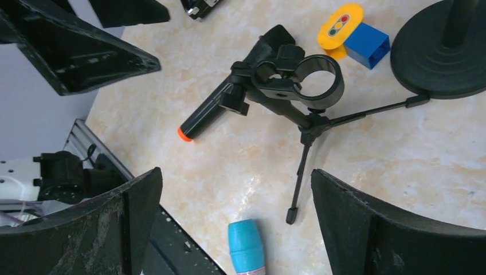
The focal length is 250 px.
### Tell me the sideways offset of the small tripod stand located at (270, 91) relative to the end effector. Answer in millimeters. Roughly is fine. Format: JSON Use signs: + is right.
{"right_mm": 22}

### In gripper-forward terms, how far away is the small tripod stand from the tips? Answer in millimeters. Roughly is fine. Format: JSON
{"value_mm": 46}

